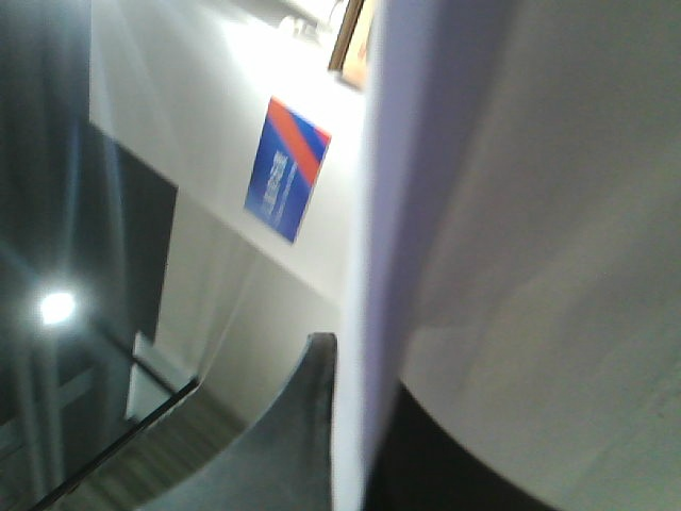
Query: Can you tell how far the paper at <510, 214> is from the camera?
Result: Along the camera's viewing axis, the paper at <510, 214> is 30.1 cm out.
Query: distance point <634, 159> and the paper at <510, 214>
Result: The real-world distance between point <634, 159> and the paper at <510, 214> is approximately 6.7 cm.
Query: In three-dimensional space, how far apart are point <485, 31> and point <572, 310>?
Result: Straight-line distance, point <485, 31> to point <572, 310>: 15.1 cm.
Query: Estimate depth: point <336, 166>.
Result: The distance from the camera to point <336, 166> comes out to 191.6 cm.
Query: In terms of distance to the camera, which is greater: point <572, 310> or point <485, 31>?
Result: Seen from the camera, of point <572, 310> and point <485, 31> the further one is point <572, 310>.
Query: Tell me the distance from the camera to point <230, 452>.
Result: Point <230, 452> appears at a camera distance of 7.4 cm.
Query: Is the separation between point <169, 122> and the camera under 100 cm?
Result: no
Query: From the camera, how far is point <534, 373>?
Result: Seen from the camera, point <534, 373> lies at a depth of 28.1 cm.
